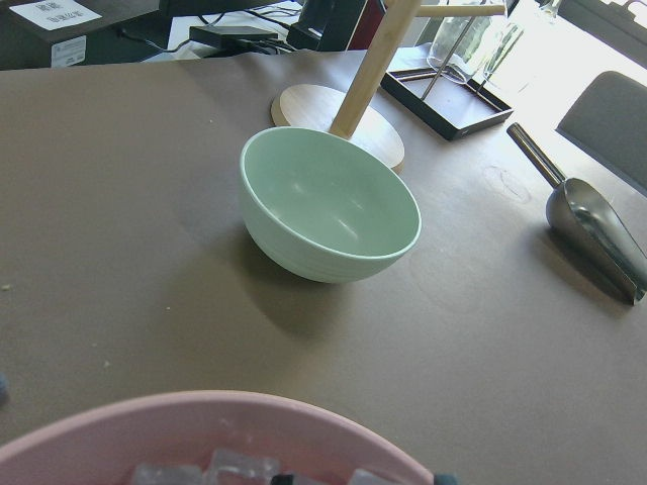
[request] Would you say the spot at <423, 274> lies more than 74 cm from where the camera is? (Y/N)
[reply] N.
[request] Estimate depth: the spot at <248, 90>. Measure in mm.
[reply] About 480 mm.
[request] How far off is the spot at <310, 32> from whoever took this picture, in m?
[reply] About 0.855 m.
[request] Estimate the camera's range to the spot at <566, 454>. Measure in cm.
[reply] About 31.1 cm.
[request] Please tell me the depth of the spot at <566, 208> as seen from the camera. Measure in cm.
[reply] About 48.8 cm.
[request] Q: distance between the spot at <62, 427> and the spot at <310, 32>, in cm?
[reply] About 84.2 cm.
